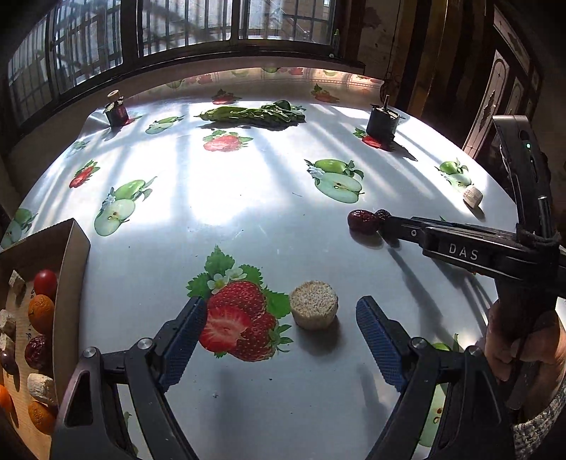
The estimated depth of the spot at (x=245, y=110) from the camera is 340mm.
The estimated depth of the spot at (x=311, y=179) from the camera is 246mm.
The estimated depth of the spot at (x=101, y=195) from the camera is 214mm.
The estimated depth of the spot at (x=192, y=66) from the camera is 795mm.
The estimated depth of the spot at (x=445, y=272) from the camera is 176mm.
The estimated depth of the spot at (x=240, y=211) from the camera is 205mm.
